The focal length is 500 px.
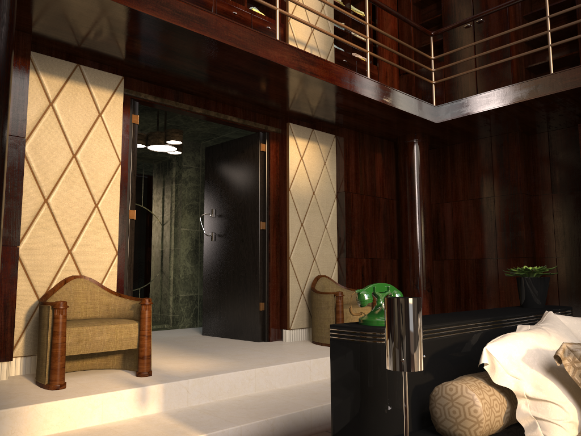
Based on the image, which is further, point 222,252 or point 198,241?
point 198,241

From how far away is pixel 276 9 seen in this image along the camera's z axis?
340 cm

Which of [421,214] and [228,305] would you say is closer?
[228,305]

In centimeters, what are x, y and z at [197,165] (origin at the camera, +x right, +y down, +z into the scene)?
(-103, -58, 557)

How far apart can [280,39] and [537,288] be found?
10.2ft

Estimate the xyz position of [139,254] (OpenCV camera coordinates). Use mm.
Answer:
(-1610, 384, 5359)

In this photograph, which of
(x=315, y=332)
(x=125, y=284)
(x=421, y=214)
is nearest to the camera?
(x=125, y=284)

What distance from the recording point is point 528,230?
4801 millimetres

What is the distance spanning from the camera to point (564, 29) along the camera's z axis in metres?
4.65

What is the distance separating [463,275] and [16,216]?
13.5ft

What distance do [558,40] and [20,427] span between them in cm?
530

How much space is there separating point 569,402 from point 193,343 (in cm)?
320

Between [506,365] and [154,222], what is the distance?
4604mm

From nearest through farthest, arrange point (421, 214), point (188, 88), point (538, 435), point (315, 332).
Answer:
point (538, 435) < point (188, 88) < point (315, 332) < point (421, 214)

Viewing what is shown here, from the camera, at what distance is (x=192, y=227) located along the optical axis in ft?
17.9

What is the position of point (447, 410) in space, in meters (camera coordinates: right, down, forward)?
(0.43, 0.53, 1.39)

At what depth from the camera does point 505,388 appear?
148 centimetres

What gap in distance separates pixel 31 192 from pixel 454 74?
13.6 feet

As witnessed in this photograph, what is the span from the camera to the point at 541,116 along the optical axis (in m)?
4.43

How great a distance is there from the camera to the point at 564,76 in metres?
3.82

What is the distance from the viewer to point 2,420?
81.1 inches

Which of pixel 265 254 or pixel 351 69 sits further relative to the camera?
pixel 351 69

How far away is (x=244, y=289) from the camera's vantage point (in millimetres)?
4326
